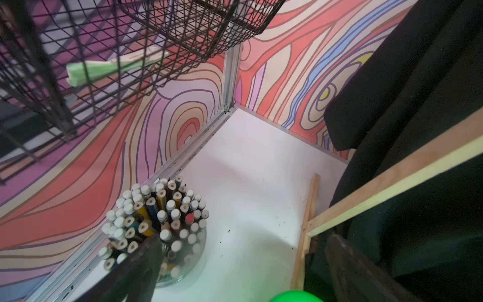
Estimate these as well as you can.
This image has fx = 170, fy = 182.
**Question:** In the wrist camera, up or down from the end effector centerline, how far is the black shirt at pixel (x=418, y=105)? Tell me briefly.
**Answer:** You need 4.1 cm up.

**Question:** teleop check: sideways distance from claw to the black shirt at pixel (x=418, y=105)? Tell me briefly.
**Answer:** Probably 20.9 cm to the right.

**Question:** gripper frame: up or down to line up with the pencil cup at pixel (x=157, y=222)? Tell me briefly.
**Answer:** It's down in the gripper's frame.

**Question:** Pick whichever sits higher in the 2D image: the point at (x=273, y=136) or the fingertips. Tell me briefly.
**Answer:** The point at (x=273, y=136) is higher in the 2D image.

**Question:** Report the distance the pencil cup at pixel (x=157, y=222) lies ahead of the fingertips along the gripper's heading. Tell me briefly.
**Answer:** It's 3.8 cm.

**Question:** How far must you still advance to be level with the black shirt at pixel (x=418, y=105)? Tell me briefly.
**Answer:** Roughly 13.8 cm ahead of the tips.

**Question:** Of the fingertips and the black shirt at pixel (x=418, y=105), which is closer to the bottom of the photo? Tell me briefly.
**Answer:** The fingertips are nearer the bottom of the photo than the black shirt at pixel (x=418, y=105).

